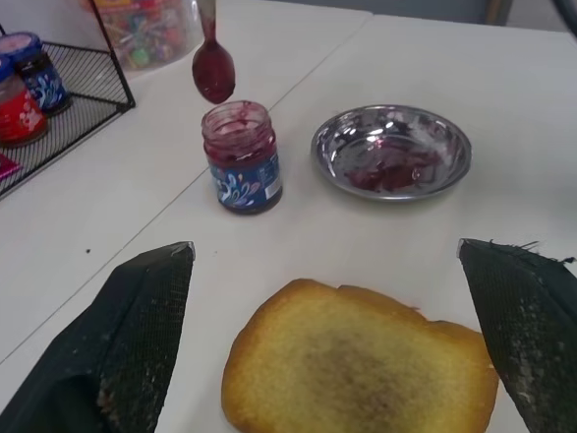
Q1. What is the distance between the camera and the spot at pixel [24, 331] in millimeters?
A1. 269

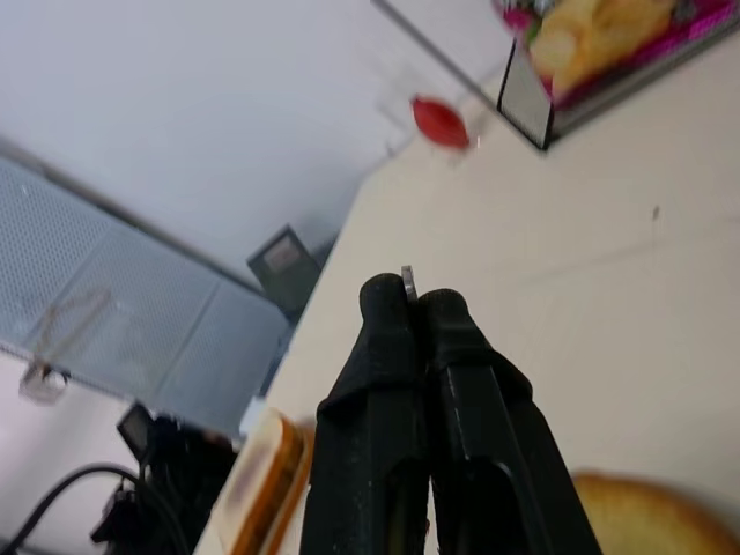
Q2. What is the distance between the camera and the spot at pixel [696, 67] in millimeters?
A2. 320

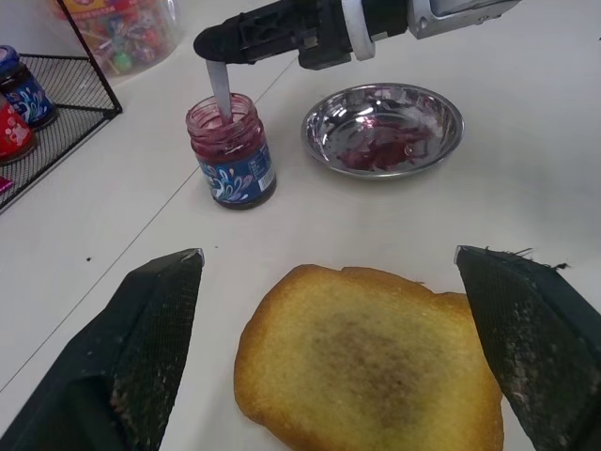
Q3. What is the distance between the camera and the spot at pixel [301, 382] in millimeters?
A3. 198

